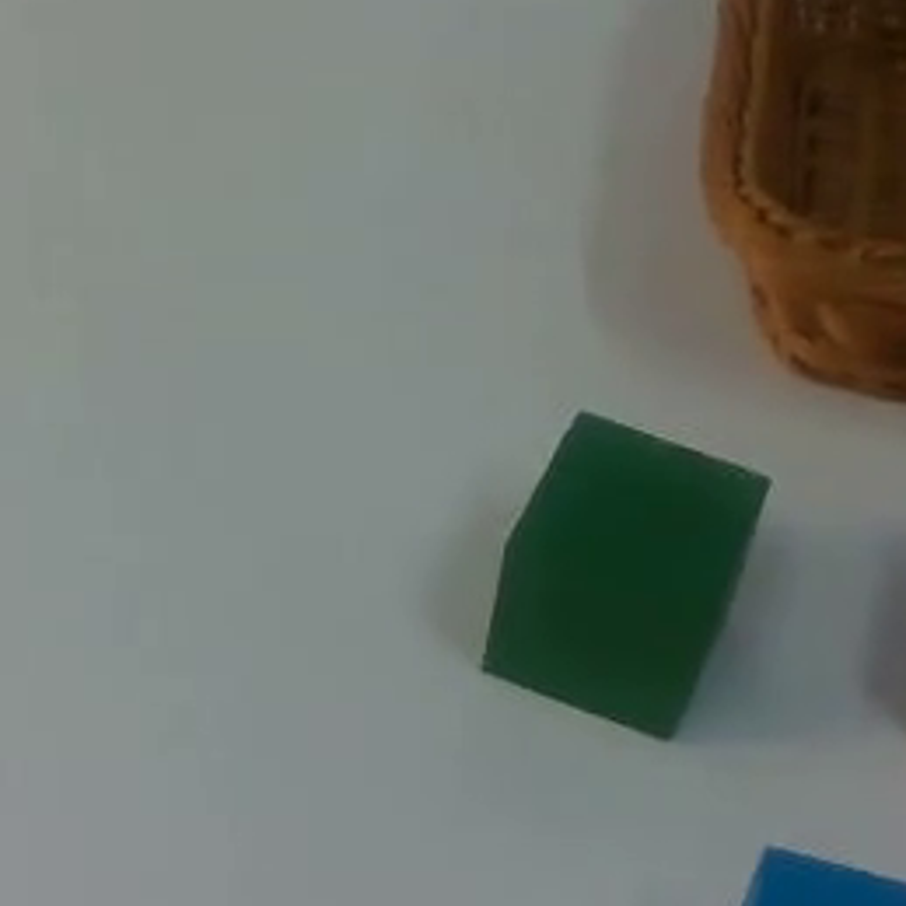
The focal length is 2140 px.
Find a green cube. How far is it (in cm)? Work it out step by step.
Location: (631, 575)
Edge pixels: (572, 704), (666, 440)
Size in the image = √((666 − 572)² + (704 − 440)²) = 280 px
Physical size ≈ 6.7 cm
Distance = focal length × physical size / size in the image = 2140 × 6.7 / 280 = 51.2 cm
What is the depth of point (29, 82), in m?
0.67
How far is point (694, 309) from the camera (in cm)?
61.8
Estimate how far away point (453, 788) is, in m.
0.50
